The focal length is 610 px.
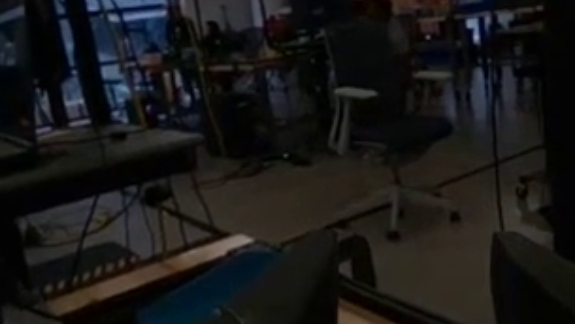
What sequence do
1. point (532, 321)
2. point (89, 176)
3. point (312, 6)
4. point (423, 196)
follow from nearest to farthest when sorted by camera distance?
point (532, 321) < point (89, 176) < point (423, 196) < point (312, 6)

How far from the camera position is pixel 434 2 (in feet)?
17.175

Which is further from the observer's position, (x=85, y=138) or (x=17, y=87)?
(x=85, y=138)

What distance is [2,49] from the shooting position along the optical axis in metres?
1.193

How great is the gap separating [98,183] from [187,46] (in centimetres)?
454.1

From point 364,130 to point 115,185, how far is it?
2125 millimetres

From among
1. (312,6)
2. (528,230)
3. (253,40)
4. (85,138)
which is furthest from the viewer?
(253,40)

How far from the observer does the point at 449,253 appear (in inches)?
111.50

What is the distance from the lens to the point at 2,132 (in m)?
1.254

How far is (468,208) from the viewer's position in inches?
133.36

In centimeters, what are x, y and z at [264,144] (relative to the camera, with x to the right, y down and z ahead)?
(-17.1, -14.9, 511.8)

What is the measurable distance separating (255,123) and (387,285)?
9.121 ft

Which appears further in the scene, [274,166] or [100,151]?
[274,166]

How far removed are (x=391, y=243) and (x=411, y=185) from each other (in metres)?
0.850

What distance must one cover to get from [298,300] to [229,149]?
5.129m

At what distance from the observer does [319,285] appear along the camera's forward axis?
0.083 meters

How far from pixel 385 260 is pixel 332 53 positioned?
108.4 centimetres

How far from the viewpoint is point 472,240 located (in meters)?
2.937

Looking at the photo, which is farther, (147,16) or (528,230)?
(147,16)

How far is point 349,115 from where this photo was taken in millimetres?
3113

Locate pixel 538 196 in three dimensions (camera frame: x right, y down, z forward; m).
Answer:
(1.405, 0.196, 3.298)

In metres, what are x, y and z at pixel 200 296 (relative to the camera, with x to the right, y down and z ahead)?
(-0.096, 0.152, 0.712)

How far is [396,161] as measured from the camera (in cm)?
315.9
